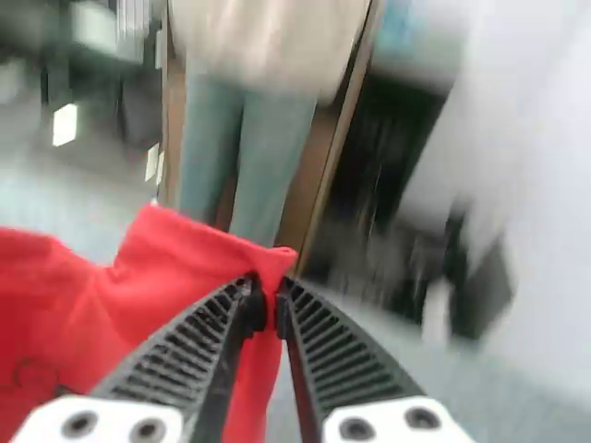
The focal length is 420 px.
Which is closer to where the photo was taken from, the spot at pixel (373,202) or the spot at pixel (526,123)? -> the spot at pixel (526,123)
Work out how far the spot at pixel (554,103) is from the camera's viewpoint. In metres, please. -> 1.20m
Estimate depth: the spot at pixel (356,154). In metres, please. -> 1.75m
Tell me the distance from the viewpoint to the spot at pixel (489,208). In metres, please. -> 1.39m
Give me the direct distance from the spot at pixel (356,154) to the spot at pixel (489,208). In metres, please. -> 0.57m
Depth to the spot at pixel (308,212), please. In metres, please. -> 1.34m
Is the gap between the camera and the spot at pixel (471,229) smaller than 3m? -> yes
